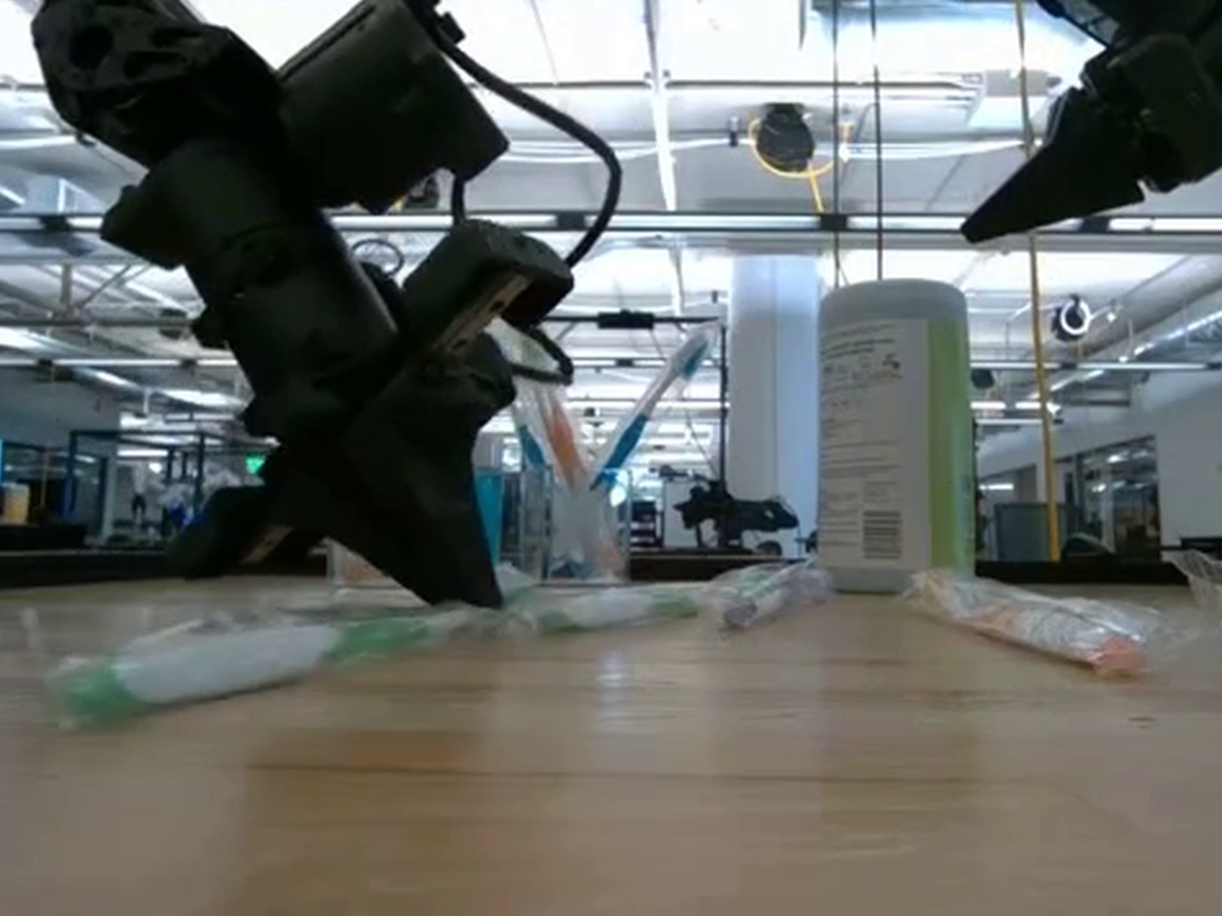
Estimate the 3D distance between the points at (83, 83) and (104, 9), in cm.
3.0
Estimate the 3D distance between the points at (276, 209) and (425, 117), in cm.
6.4
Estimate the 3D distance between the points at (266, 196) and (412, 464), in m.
0.120
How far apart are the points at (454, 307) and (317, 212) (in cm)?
8.7
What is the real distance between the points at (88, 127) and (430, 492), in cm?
20.0
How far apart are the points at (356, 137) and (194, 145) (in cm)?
6.2
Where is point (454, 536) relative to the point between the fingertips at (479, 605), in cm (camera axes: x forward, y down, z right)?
-0.5, -2.4, -0.8
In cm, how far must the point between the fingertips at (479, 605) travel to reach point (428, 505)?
3.9
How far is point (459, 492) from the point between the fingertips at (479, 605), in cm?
4.0
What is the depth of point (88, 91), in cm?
30.9
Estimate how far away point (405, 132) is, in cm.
31.1
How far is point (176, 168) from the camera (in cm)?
30.8
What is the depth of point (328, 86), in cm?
30.2
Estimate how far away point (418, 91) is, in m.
0.305
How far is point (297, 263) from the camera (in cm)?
29.9
